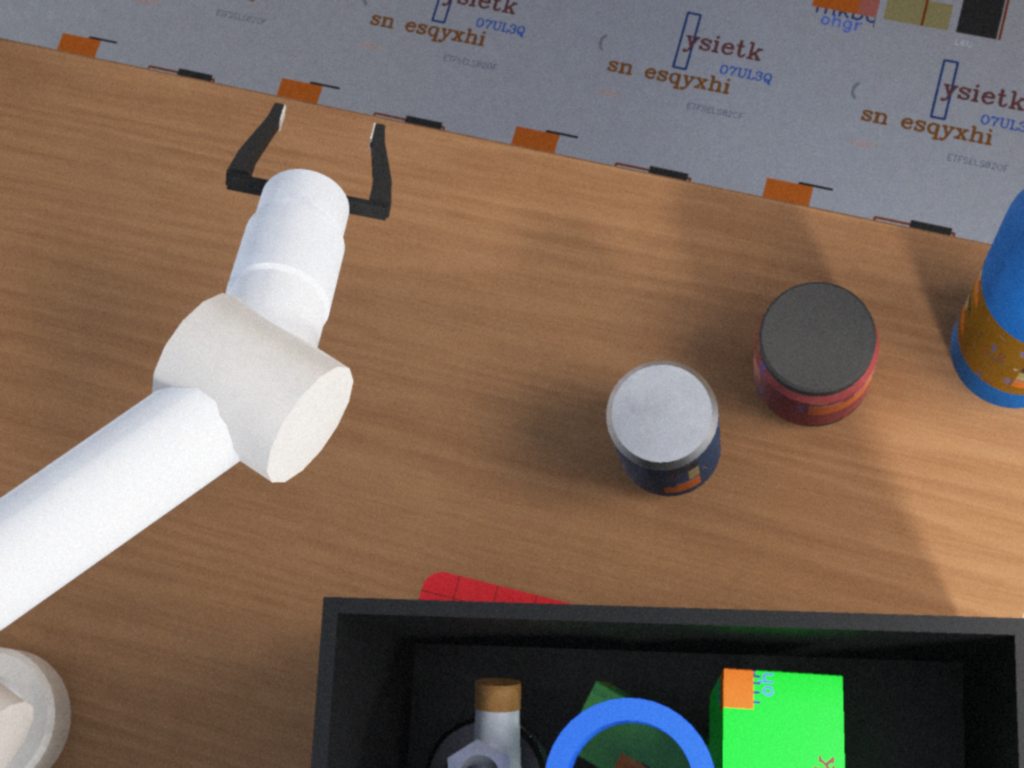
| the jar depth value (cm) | 102.1 |
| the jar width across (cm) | 8.2 |
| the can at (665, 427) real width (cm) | 7.1 |
